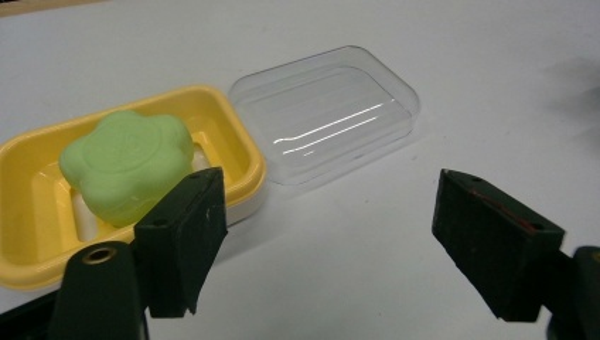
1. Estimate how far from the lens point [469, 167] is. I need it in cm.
32.3
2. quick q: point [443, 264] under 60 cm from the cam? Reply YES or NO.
YES
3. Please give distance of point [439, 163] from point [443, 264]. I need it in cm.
11.2
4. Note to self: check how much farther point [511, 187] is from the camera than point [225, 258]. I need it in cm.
5.9
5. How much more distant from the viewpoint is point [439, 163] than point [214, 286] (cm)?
9.1
